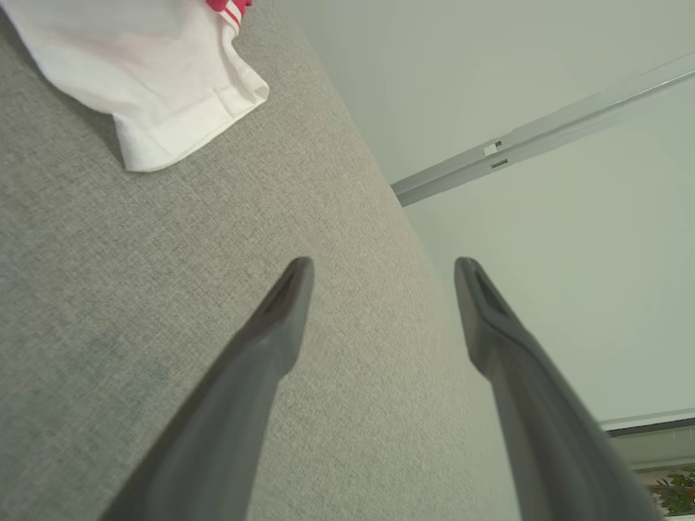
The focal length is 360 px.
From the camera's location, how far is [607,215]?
70.7cm

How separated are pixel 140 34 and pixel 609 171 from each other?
31.12 inches

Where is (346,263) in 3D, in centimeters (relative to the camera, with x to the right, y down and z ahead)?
(0.0, 0.2, 27.5)

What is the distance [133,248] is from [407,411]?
0.230m

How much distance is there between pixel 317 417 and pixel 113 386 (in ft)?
0.358

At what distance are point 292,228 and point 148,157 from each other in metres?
0.098

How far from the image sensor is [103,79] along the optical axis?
148mm

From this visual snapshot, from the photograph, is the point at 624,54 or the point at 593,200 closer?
the point at 624,54

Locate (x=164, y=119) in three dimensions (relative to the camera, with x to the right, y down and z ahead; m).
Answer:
(-0.086, -0.067, 0.170)

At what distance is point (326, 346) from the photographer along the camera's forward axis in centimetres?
23.0

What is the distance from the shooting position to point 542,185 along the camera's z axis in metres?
0.709

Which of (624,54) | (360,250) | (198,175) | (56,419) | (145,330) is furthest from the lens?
(624,54)

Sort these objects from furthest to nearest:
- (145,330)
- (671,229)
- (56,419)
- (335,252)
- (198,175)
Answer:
(671,229)
(335,252)
(198,175)
(145,330)
(56,419)

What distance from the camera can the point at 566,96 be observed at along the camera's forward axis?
591mm

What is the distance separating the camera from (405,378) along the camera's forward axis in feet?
0.974

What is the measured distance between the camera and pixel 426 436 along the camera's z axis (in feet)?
0.978

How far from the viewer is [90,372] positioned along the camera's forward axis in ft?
0.429

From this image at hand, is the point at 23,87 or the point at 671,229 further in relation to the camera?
the point at 671,229

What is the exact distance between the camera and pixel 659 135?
1.939 ft

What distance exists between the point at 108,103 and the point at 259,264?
10.0 centimetres

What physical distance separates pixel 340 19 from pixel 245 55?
46.8cm

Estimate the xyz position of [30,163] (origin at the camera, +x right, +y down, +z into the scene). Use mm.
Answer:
(-114, -35, 129)
